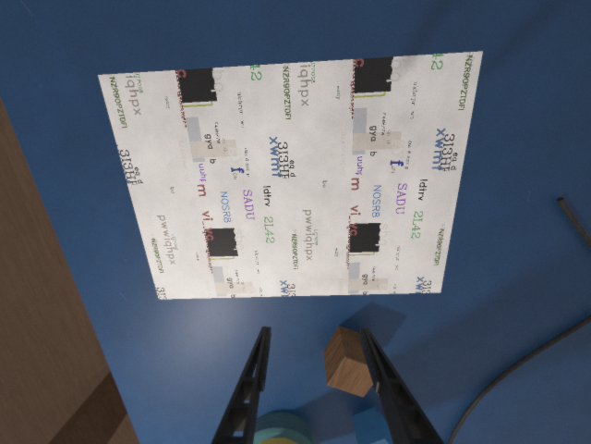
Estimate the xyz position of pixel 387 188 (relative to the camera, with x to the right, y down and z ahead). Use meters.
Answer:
(0.082, -0.030, 0.203)

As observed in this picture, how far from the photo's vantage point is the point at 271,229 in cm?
21.8

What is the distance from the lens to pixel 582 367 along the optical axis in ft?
0.856

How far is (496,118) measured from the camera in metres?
0.184

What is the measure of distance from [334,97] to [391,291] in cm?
19.2

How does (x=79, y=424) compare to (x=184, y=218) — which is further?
(x=79, y=424)

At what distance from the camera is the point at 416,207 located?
208 millimetres

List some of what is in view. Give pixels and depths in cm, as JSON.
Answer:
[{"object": "block", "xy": [371, 427], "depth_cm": 27.2}, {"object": "cube", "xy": [346, 363], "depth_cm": 21.5}]

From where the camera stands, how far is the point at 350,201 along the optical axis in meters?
0.208

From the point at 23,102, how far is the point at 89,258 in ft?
0.472

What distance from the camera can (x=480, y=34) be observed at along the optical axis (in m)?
0.167

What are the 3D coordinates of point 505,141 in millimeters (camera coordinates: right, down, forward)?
(174, -67, 189)

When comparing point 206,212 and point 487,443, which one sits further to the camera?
point 487,443

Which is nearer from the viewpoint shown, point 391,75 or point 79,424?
point 391,75

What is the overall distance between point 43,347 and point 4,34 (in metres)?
1.825

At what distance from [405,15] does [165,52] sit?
18.1 centimetres

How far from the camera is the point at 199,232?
0.725ft

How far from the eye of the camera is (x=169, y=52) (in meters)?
0.176
